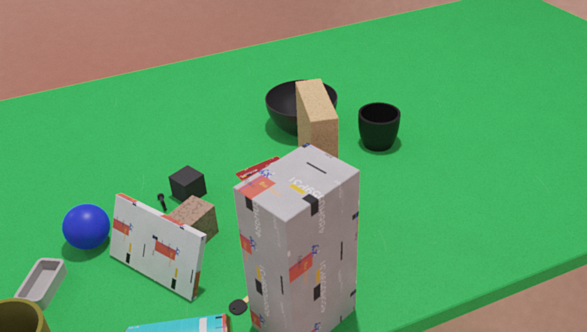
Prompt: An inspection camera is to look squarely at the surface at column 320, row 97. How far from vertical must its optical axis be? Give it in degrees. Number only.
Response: 0

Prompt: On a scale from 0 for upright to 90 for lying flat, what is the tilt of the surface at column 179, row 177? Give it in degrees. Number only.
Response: 90

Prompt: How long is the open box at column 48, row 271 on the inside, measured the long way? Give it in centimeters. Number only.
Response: 6.7

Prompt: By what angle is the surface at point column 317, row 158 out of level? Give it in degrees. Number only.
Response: 0

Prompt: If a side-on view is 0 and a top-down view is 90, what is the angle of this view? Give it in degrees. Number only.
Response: 37

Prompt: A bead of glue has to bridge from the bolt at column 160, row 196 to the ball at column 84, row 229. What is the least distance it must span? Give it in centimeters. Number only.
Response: 8.6

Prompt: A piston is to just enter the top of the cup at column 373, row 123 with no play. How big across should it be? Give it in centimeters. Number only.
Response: 6.4

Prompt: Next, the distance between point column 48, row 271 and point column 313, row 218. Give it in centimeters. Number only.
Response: 44.3

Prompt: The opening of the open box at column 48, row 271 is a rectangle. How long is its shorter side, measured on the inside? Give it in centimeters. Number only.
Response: 3.1

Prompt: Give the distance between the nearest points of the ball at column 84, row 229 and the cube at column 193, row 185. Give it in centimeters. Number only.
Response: 11.3

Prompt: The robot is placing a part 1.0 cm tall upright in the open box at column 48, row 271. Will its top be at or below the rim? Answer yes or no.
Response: yes

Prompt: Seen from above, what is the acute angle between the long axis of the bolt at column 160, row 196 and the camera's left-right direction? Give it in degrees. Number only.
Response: 67

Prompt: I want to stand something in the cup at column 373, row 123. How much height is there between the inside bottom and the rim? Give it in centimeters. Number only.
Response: 6.2

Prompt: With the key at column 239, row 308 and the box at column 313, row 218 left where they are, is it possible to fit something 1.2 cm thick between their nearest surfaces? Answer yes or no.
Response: yes

